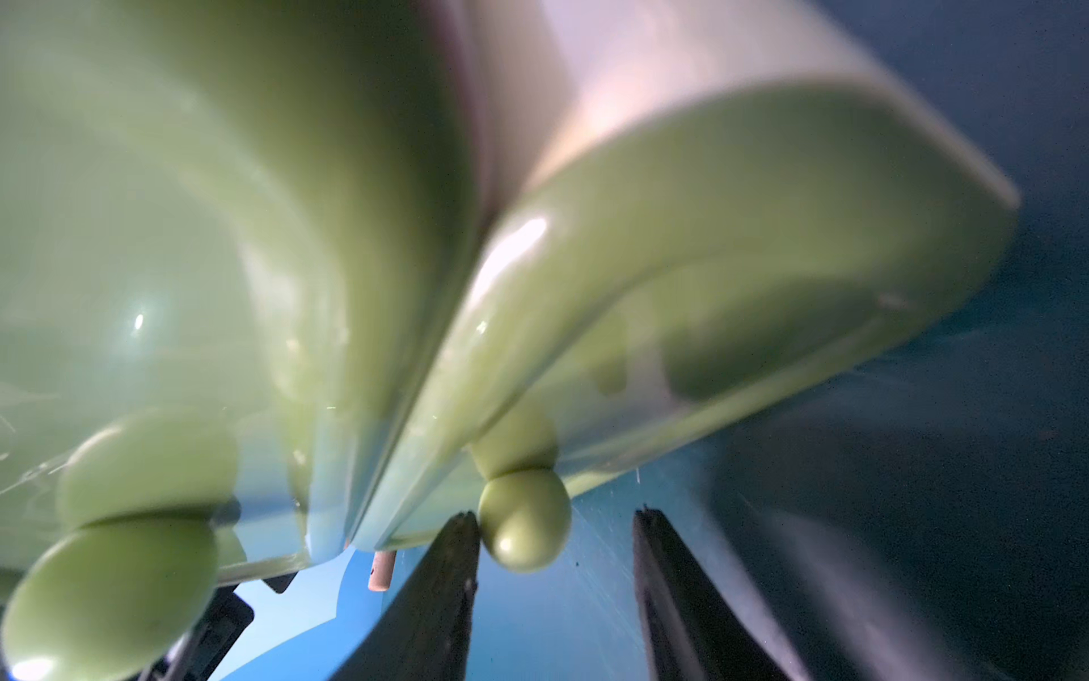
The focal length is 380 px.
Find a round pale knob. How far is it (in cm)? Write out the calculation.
Location: (523, 500)
Opposite edges: (480, 527), (570, 515)
Size in the image = √((570 − 480)² + (527 − 515)²) = 91 px
Real size ≈ 2.2 cm
Depth = focal length × real size / size in the image = 380 × 2.2 / 91 = 9.2 cm
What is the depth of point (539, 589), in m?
0.166
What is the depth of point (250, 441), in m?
0.060
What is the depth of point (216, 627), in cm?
19.0
